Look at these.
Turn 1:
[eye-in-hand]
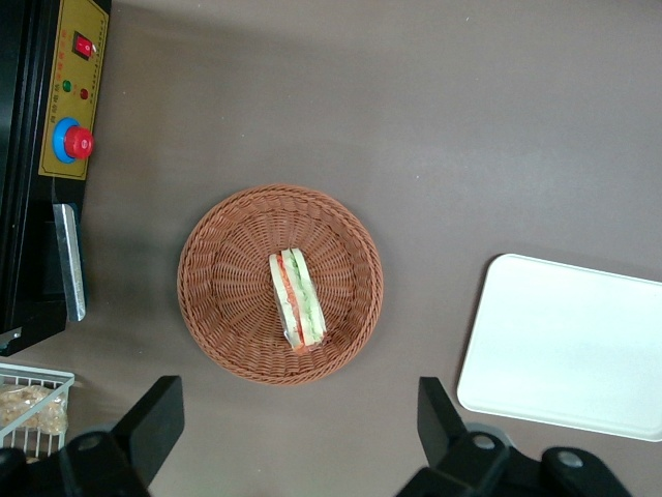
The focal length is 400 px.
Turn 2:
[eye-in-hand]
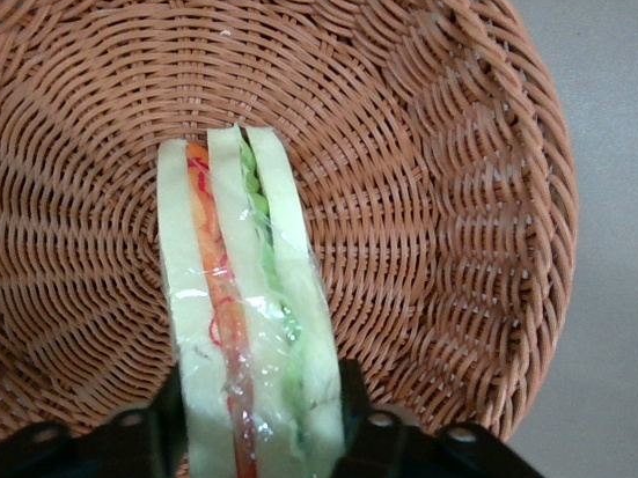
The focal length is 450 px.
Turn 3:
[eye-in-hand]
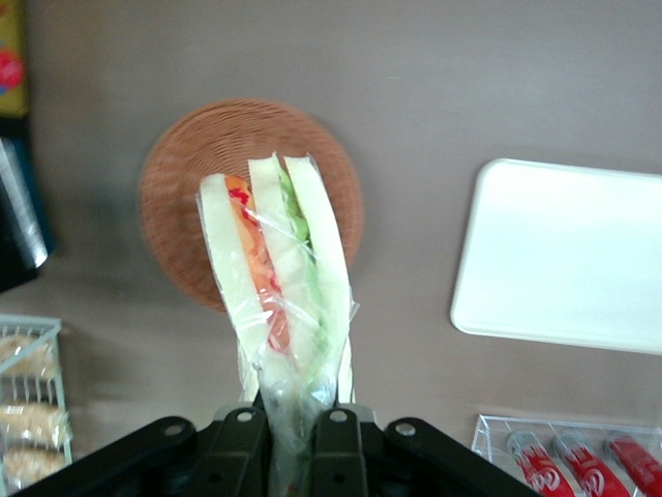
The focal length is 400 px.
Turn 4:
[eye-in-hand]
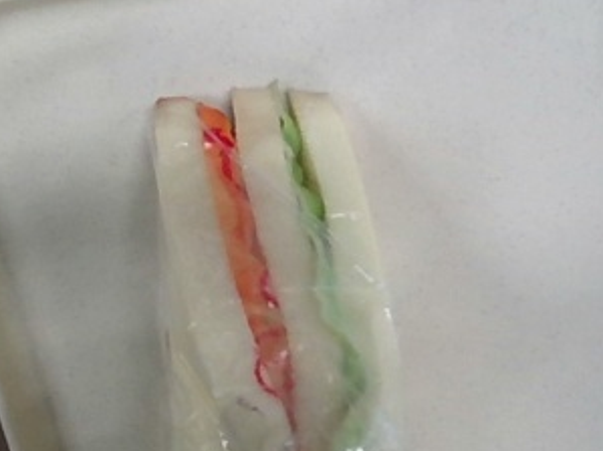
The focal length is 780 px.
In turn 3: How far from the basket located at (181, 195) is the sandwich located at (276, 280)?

17.9 inches.

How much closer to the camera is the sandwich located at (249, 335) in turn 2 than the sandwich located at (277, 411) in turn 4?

1.0 inches.

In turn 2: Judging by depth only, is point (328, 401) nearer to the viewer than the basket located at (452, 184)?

Yes.

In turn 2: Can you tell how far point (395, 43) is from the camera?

6.8 inches.

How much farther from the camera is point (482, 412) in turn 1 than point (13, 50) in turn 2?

18.9 inches.

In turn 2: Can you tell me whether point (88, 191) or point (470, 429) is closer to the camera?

Point (470, 429).

